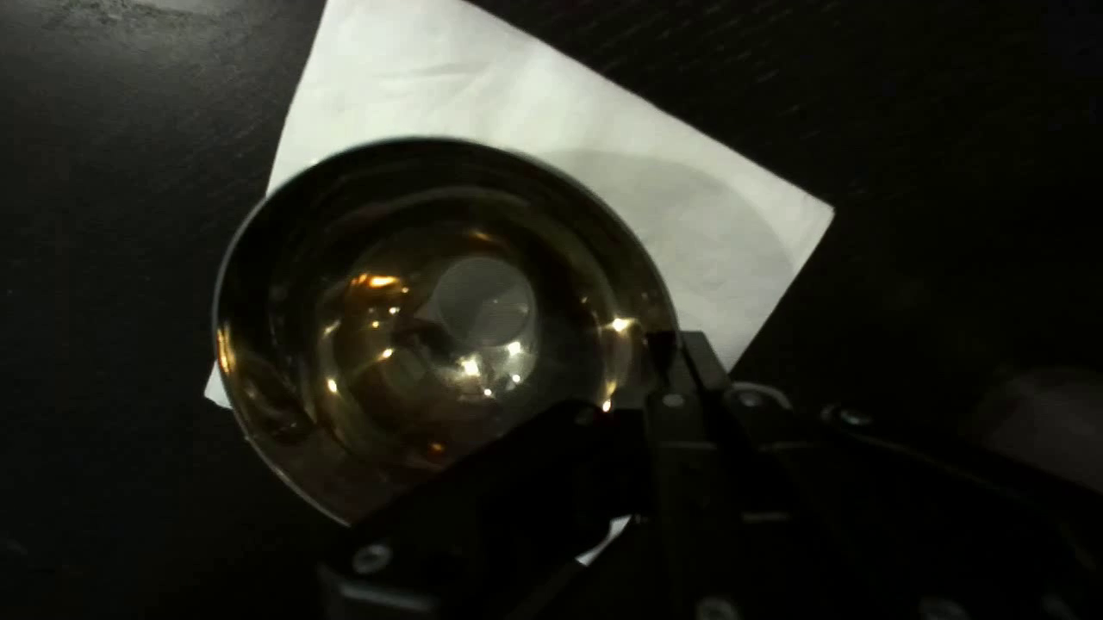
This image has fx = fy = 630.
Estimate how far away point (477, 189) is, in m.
0.177
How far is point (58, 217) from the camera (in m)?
0.219
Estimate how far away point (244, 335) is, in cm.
17.5
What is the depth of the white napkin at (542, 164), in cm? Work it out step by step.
Physical span ≈ 16.9 cm
Endpoints: (302, 74), (804, 262)
Span in the image = √((804 - 302)² + (262 - 74)²) = 536 px
Distance from the camera = focal length × physical span / span in the image = 630 × 16.9 / 536 = 19.9 cm
